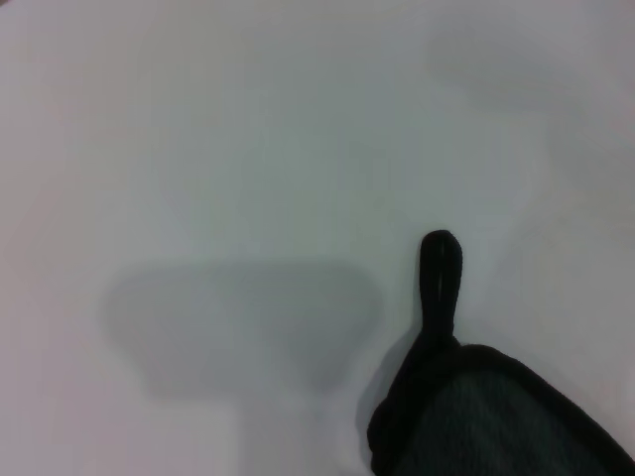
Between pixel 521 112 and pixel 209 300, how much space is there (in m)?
0.155

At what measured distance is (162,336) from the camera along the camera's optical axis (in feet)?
0.750

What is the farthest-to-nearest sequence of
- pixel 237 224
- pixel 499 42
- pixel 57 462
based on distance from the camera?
pixel 499 42 → pixel 237 224 → pixel 57 462

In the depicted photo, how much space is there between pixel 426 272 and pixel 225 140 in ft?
0.327

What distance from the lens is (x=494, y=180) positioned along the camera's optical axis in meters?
0.253

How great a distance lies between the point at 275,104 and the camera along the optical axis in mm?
262

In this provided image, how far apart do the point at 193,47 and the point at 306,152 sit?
0.234 ft

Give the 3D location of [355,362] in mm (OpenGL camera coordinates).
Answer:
(17, -46, -227)

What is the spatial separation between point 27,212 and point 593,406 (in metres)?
0.229

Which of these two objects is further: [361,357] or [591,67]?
[591,67]

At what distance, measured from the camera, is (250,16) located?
0.276 metres

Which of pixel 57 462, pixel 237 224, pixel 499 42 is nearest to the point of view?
pixel 57 462

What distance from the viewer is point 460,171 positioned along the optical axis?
254 millimetres

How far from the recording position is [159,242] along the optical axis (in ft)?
0.789

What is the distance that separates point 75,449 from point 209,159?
0.121 metres

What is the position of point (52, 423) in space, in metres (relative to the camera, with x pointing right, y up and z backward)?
(-0.092, -0.066, -0.218)

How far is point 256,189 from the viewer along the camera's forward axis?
0.816ft

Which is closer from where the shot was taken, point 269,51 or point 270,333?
point 270,333

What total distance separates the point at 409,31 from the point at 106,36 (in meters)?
0.135

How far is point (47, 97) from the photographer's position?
26.0cm

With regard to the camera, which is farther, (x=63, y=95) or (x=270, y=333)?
(x=63, y=95)

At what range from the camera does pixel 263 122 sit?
0.259 metres

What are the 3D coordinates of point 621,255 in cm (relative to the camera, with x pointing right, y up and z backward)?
(12.4, -0.6, -24.3)
